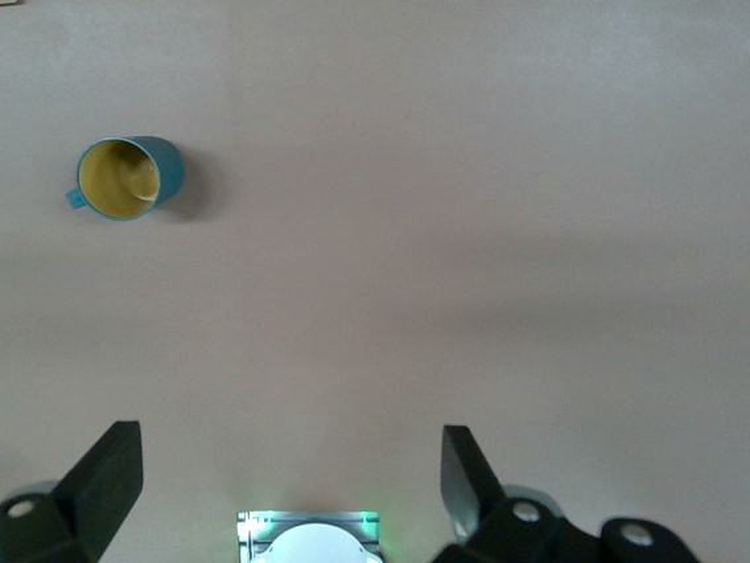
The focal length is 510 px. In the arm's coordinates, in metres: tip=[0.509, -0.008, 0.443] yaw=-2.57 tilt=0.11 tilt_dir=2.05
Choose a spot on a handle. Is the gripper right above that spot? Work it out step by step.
Handle: pixel (77, 200)
Spot straight below the gripper: (321, 212)
Gap right in the image ≈ -0.245 m
Gap up in the image ≈ 0.029 m
Image right, in the arm's axes = (cos(yaw), sin(yaw)) = (cos(-2.57), sin(-2.57)) = (-0.841, -0.541)
Image up, in the arm's axes = (-sin(yaw), cos(yaw)) = (0.541, -0.841)
Move = gap right · image right + gap up · image up = -0.245 · (-0.841, -0.541) + 0.029 · (0.541, -0.841) = (0.222, 0.108) m
New position = tip + move = (0.509, -0.008) + (0.222, 0.108) = (0.731, 0.100) m
Length of the move = √(0.222² + 0.108²) = 0.247 m
Lined up (within 0.02 m)? 0.247 ≥ 0.02, so no
